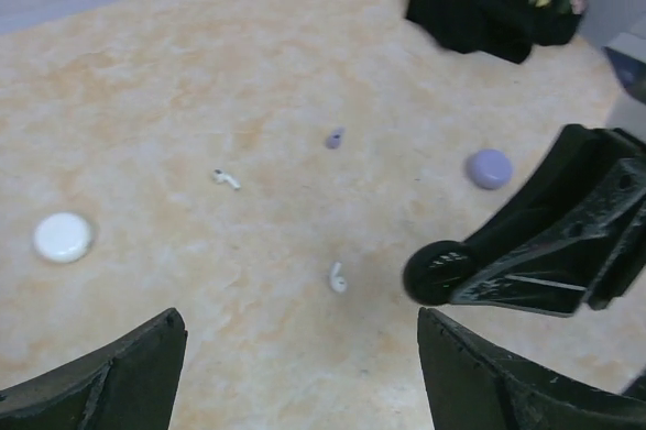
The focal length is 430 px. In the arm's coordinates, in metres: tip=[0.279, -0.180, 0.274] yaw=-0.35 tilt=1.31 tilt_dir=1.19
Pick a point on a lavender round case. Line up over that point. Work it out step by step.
Lavender round case: at (489, 168)
Going straight down, the gripper lands at: (270, 407)
Offset right in the image ≈ 0.241 m
Offset up in the image ≈ 0.266 m
Image right, in the arm's axes = (cos(yaw), sin(yaw)) = (cos(-0.35), sin(-0.35)) = (0.939, -0.343)
Image up, in the arm's axes = (-sin(yaw), cos(yaw)) = (0.343, 0.939)
Move = offset right · image right + offset up · image up = 0.241 · (0.939, -0.343) + 0.266 · (0.343, 0.939) = (0.318, 0.167) m
Target = tip + move = (0.279, -0.180) + (0.318, 0.167) = (0.597, -0.013) m
Length of the move = √(0.318² + 0.167²) = 0.359 m
Lined up already (within 0.02 m)? 0.359 ≥ 0.02, so no
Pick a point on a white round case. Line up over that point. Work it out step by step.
White round case: at (63, 238)
Going straight down, the gripper lands at: (270, 407)
Offset right in the image ≈ -0.197 m
Offset up in the image ≈ 0.140 m
Image right, in the arm's axes = (cos(yaw), sin(yaw)) = (cos(-0.35), sin(-0.35)) = (0.939, -0.343)
Image up, in the arm's axes = (-sin(yaw), cos(yaw)) = (0.343, 0.939)
Move = offset right · image right + offset up · image up = -0.197 · (0.939, -0.343) + 0.140 · (0.343, 0.939) = (-0.137, 0.199) m
Target = tip + move = (0.279, -0.180) + (-0.137, 0.199) = (0.142, 0.019) m
Length of the move = √((-0.137)² + 0.199²) = 0.242 m
Lined up already (within 0.02 m)? 0.242 ≥ 0.02, so no
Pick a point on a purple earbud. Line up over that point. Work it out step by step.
Purple earbud: at (334, 139)
Going straight down, the gripper lands at: (270, 407)
Offset right in the image ≈ 0.061 m
Offset up in the image ≈ 0.291 m
Image right, in the arm's axes = (cos(yaw), sin(yaw)) = (cos(-0.35), sin(-0.35)) = (0.939, -0.343)
Image up, in the arm's axes = (-sin(yaw), cos(yaw)) = (0.343, 0.939)
Move = offset right · image right + offset up · image up = 0.061 · (0.939, -0.343) + 0.291 · (0.343, 0.939) = (0.157, 0.252) m
Target = tip + move = (0.279, -0.180) + (0.157, 0.252) = (0.436, 0.072) m
Length of the move = √(0.157² + 0.252²) = 0.297 m
Lined up already (within 0.02 m)? 0.297 ≥ 0.02, so no
